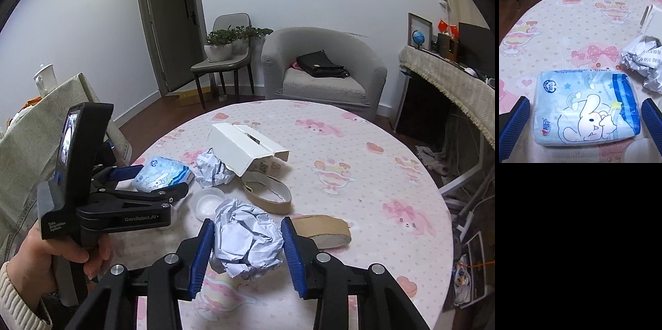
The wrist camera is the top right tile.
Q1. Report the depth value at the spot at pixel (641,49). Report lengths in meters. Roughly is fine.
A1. Approximately 0.12 m.

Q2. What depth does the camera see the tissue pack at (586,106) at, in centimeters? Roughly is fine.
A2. Approximately 11 cm.

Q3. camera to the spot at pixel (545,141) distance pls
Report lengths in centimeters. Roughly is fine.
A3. Approximately 10 cm.

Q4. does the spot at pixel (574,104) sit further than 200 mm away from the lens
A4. No.

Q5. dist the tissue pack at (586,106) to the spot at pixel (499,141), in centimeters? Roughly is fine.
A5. Approximately 6 cm.

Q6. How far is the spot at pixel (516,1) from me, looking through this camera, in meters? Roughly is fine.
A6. Approximately 1.15 m.

